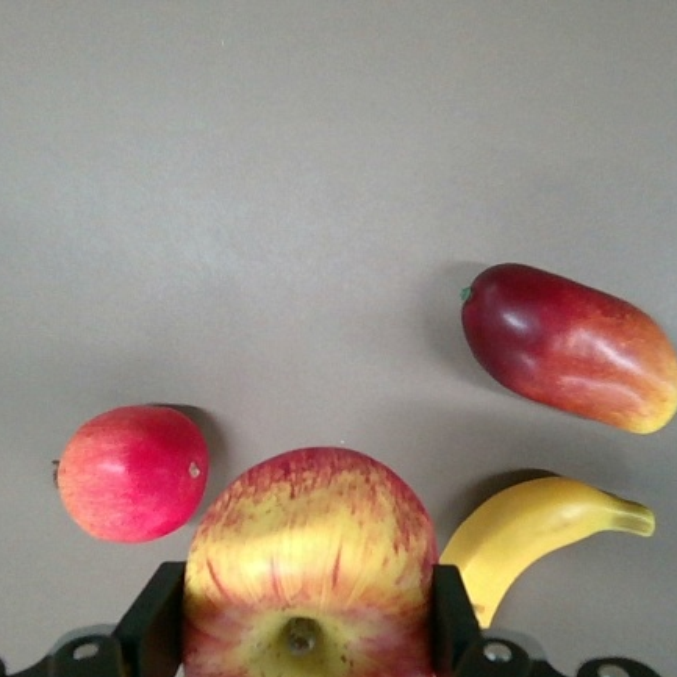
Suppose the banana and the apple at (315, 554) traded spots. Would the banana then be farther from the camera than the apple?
no
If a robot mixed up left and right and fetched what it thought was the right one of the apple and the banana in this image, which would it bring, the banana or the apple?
the apple
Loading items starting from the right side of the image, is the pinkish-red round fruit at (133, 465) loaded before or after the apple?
after
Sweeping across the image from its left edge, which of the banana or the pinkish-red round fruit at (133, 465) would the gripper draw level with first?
the pinkish-red round fruit
